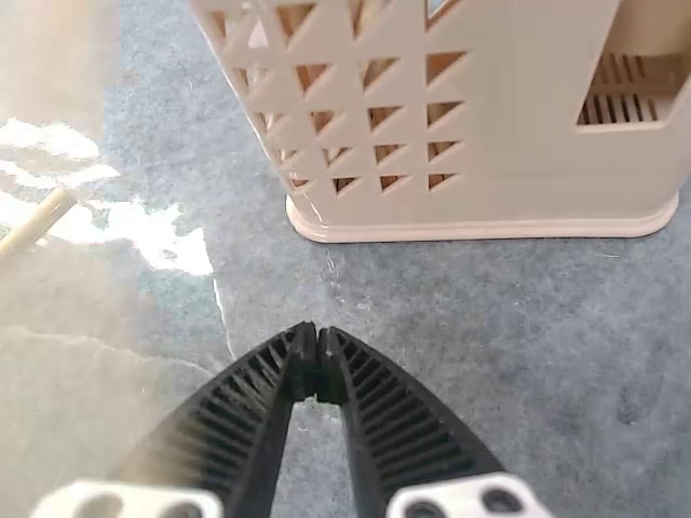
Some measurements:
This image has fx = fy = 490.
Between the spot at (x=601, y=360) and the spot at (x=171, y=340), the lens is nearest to the spot at (x=601, y=360).
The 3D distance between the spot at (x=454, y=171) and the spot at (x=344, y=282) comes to 0.061m.
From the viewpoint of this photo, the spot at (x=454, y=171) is 0.149m away.
